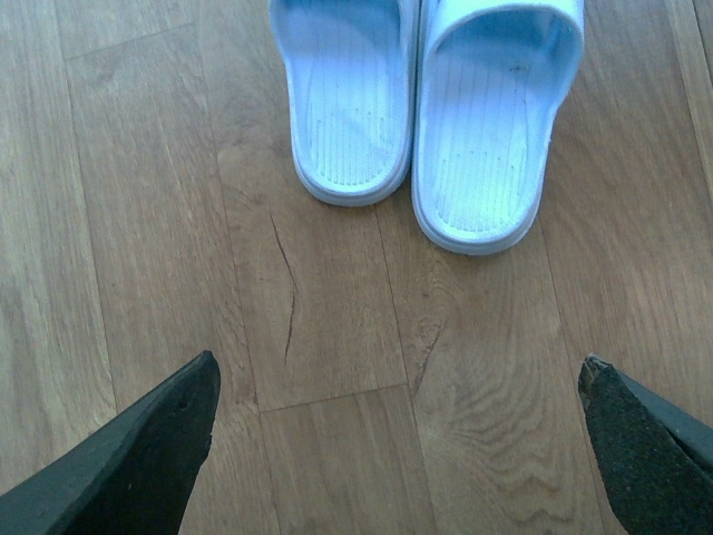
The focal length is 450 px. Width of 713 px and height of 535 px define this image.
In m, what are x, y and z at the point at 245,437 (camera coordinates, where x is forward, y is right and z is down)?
(0.315, -0.078, 0.117)

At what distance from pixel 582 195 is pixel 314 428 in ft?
0.78

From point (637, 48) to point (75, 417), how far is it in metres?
0.47

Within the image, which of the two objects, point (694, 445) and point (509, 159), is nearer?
point (694, 445)

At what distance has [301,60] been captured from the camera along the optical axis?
0.956 ft

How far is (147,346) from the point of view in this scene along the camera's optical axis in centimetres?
32.5

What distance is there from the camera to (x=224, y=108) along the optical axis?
322 mm

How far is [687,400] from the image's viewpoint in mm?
280

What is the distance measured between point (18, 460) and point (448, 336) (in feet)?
1.10

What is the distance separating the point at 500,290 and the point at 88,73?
345mm

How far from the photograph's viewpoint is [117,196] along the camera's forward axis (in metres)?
0.33

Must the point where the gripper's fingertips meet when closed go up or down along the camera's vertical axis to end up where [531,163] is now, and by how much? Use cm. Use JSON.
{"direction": "up", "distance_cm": 8.8}

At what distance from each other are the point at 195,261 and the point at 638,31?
0.34 metres

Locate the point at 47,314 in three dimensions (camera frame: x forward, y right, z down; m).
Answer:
(0.335, -0.235, 0.031)

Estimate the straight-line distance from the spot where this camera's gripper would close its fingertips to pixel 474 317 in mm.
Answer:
209

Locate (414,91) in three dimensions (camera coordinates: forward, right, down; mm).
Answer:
(291, 39, -119)

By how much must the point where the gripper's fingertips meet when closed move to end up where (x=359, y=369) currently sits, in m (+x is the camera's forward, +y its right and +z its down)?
(0.206, -0.007, 0.045)

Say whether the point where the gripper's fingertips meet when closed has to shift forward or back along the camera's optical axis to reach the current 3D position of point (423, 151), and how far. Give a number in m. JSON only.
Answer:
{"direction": "forward", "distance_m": 0.175}

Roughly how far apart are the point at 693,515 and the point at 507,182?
230 mm

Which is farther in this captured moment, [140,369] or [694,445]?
[140,369]

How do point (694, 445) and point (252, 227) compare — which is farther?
point (252, 227)

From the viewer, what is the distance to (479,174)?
0.912 ft

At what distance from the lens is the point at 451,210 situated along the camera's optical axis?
27.9 cm

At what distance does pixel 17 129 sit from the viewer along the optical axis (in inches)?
13.47

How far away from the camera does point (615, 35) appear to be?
0.29m
